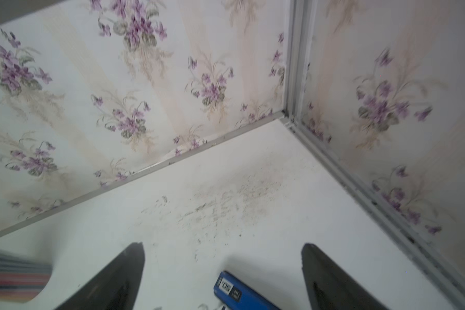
lateral offset of the blue stapler seen at (237, 292) from the gripper fingers?
a) left by 3.0 centimeters
b) right by 3.0 centimeters
b)
Is the blue stapler seen at (237, 292) higher or lower than the gripper's aim point in the wrist camera, and by what distance?
a) up by 19.9 centimeters
b) down by 19.9 centimeters
b)
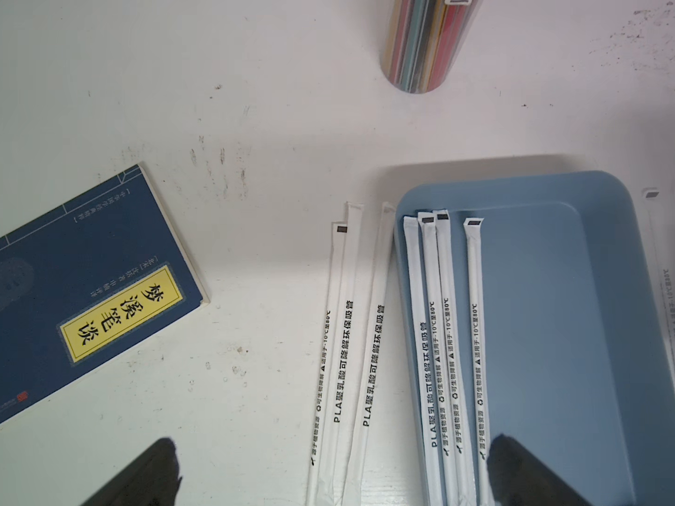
lateral offset of the dark blue book from the gripper fingers?
a) right by 22.4 centimeters
b) left by 22.4 centimeters
b)
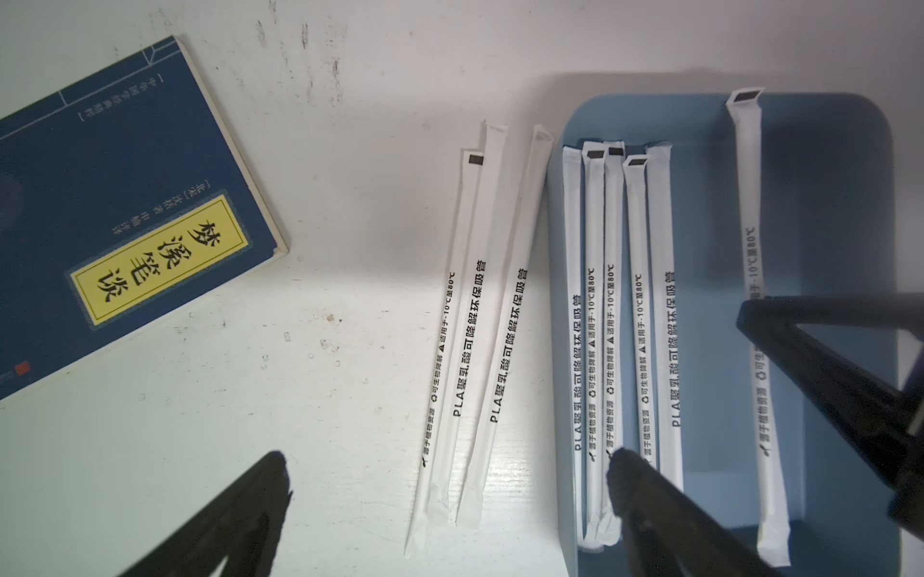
lateral offset of the dark blue book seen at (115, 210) from the gripper fingers?
a) left by 19.0 centimeters
b) right by 19.0 centimeters
a)
